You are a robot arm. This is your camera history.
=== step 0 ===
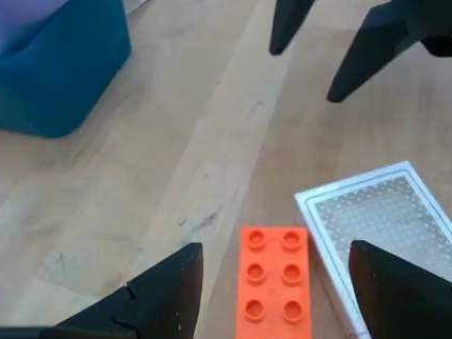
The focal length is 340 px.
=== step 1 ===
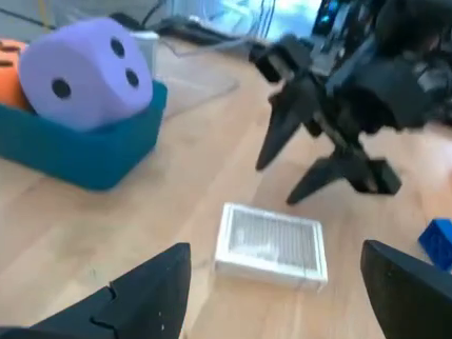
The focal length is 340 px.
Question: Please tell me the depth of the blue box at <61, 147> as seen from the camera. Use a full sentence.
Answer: The distance between the lens and the blue box at <61, 147> is 0.284 meters.

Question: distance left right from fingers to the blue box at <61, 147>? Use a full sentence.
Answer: The arm's lateral step to align the jaws with the blue box at <61, 147> is 0.162 meters left.

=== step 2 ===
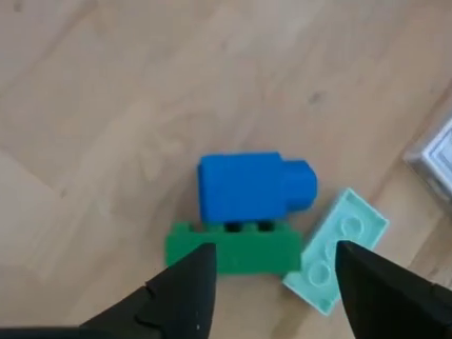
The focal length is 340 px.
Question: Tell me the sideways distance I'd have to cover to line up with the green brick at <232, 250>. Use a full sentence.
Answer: The side offset from the fingertips to the green brick at <232, 250> works out to 0.015 meters left.

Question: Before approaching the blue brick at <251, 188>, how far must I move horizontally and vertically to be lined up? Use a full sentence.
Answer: To point right at the blue brick at <251, 188>, I need to shift 0.006 meters left and 0.002 meters up.

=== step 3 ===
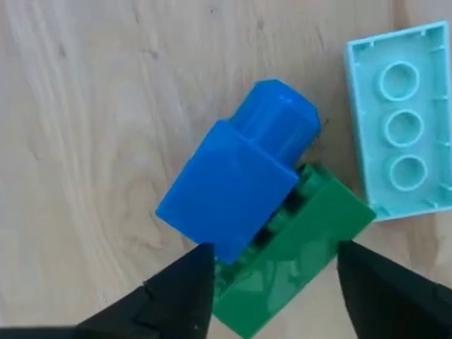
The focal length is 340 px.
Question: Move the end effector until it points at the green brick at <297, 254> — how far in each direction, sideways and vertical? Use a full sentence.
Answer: Before approaching the green brick at <297, 254>, the arm must first move 0.009 meters right and 0.005 meters down.

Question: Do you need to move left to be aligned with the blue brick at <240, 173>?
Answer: Yes.

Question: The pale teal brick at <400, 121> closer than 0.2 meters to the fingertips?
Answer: Yes.

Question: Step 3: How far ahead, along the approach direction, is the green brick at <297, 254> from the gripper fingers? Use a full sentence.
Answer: The forward offset of the green brick at <297, 254> from the gripper's fingertips along the tool axis is 0.007 meters.

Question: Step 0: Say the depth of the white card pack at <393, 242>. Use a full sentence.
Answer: The white card pack at <393, 242> appears at a camera distance of 0.156 meters.

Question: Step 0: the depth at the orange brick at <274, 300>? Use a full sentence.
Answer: Along the camera's viewing axis, the orange brick at <274, 300> is 0.141 meters out.

